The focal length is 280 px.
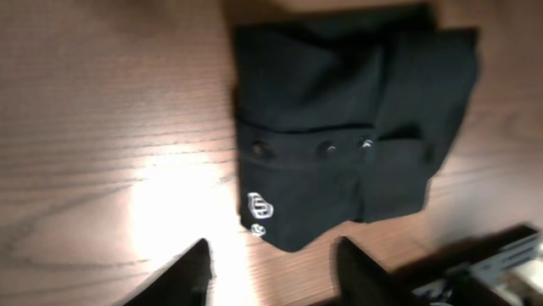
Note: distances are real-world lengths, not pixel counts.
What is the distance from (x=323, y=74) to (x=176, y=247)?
0.195 meters

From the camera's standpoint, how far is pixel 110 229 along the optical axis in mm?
219

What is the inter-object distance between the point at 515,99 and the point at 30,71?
50.4cm

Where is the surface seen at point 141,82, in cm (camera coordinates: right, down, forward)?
(-9.5, -5.0, 19.6)

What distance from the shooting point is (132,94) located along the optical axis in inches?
7.72

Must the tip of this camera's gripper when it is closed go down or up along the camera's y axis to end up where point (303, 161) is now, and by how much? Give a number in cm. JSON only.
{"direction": "up", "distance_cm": 2.7}

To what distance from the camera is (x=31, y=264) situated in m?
0.206

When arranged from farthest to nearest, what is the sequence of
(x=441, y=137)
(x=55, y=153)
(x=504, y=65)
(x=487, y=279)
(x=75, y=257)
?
(x=487, y=279) > (x=504, y=65) > (x=441, y=137) > (x=75, y=257) > (x=55, y=153)

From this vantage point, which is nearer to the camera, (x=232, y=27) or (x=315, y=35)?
(x=232, y=27)

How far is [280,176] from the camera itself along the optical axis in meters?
0.231

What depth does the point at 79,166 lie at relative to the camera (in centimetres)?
19.8

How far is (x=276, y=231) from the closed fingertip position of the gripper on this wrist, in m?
0.157

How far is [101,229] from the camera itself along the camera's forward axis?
0.217m

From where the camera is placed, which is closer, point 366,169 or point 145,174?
point 145,174

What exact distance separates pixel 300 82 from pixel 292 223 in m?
0.124

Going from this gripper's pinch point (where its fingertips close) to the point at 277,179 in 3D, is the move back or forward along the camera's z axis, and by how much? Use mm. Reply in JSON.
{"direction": "forward", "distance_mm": 136}

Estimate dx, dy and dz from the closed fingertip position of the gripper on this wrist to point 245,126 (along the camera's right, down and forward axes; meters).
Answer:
(-0.021, -0.055, 0.117)

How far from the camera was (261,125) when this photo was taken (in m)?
0.211

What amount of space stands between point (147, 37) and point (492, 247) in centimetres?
53.1

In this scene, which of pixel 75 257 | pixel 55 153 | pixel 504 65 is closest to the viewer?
pixel 55 153

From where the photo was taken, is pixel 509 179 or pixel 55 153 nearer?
pixel 55 153

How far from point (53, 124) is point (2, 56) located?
0.150ft

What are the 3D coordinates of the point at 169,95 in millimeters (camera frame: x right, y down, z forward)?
(-78, -43, 205)

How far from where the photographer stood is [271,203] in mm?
238

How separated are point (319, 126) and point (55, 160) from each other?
193 millimetres

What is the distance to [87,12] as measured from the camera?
6.81 inches

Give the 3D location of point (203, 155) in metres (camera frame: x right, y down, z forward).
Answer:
(-0.058, 0.001, 0.228)
